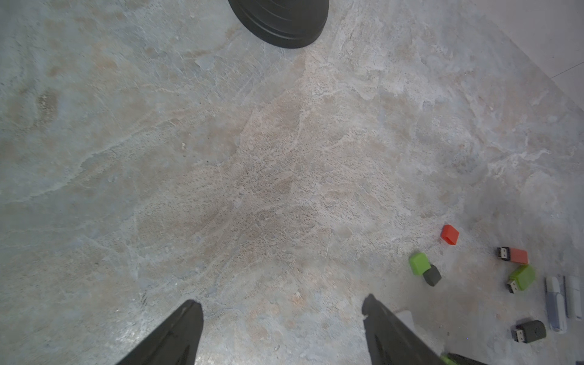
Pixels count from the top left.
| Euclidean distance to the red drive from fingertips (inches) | 13.4 |
